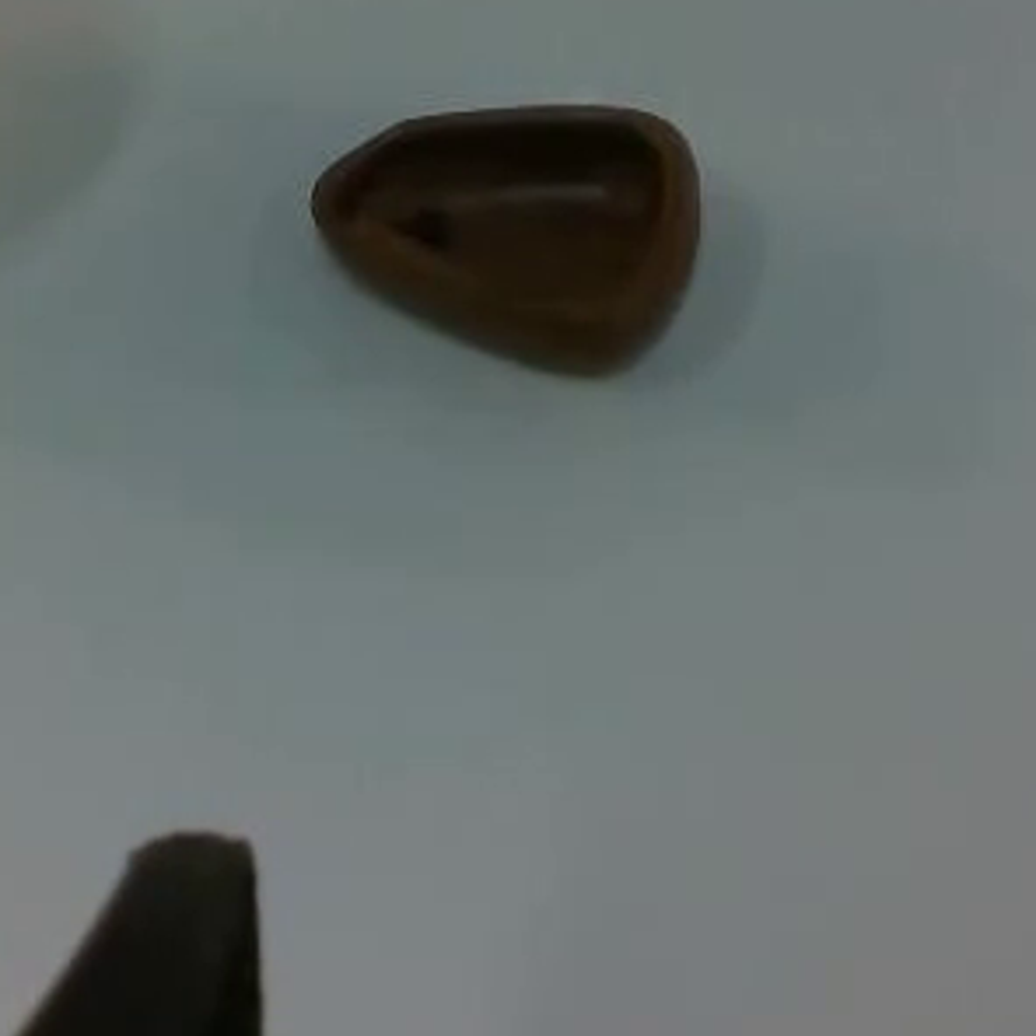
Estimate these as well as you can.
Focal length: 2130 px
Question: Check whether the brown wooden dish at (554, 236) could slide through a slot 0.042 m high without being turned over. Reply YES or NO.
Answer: YES

